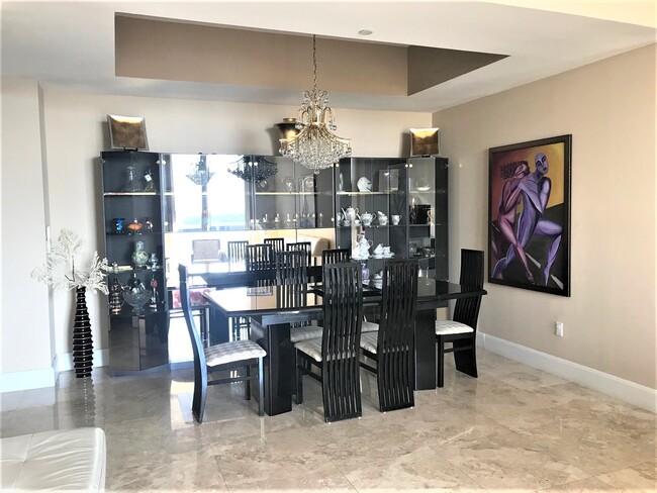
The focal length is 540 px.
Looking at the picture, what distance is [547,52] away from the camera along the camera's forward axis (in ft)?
13.1

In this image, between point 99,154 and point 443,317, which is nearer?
point 99,154

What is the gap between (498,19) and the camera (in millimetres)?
3268

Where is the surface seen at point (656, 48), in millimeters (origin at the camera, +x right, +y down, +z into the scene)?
(2316, -1395, 3779)

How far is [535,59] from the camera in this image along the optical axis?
4.18m

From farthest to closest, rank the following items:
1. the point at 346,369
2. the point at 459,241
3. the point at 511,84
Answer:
1. the point at 459,241
2. the point at 511,84
3. the point at 346,369

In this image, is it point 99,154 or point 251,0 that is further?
point 99,154

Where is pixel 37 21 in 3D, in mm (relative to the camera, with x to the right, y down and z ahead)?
(-1688, -1306, 3109)

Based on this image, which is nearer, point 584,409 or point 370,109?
point 584,409

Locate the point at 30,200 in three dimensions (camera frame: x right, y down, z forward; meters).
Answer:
(-2.52, -0.39, 4.53)

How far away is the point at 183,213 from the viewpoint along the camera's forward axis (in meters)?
5.30

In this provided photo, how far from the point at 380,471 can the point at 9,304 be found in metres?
3.45

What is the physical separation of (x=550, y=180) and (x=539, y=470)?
261 cm

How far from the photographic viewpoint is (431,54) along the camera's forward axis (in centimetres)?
517

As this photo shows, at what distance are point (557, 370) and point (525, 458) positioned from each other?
5.88 feet

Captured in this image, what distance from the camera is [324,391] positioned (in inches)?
147

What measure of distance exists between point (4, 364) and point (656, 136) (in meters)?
5.42

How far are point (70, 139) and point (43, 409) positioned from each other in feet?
8.10

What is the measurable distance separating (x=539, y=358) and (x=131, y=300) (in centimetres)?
385

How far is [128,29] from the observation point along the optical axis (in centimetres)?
456

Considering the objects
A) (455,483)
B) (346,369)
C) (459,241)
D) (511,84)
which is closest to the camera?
(455,483)

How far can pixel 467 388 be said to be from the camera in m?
4.38

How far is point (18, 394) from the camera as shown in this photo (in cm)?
443
